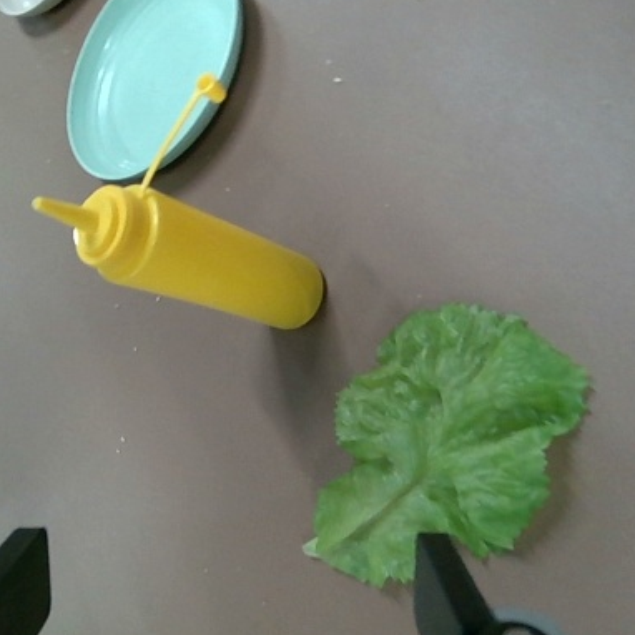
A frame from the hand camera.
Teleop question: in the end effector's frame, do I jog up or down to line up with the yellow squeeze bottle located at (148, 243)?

The gripper should go up.

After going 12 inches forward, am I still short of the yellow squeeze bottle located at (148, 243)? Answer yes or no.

No

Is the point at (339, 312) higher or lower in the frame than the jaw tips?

The point at (339, 312) is higher in the frame.

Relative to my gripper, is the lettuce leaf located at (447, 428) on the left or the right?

right

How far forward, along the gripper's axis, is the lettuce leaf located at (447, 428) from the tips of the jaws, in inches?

Close to 5.9 inches.

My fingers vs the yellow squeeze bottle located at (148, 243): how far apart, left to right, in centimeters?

4.7 centimeters left, roughly.

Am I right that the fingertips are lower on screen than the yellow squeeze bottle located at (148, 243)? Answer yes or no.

Yes.

